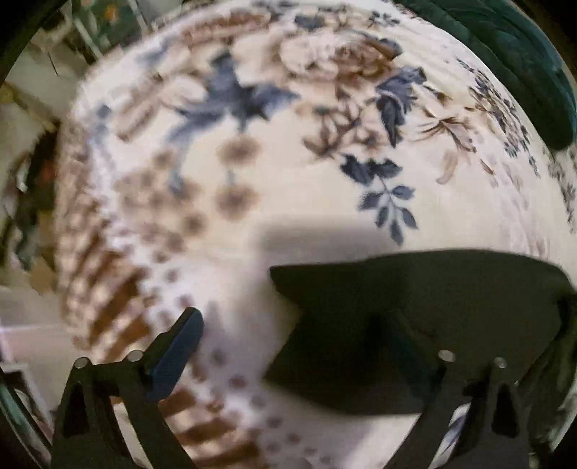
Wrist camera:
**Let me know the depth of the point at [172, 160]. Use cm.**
12.2cm.

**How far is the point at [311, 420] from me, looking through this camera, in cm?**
10.3cm.

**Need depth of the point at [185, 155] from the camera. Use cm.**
12.3cm.

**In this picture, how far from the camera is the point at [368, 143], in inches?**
5.1in.

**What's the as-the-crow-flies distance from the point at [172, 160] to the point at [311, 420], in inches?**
7.2in.

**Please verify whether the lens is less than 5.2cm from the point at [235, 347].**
Nope.

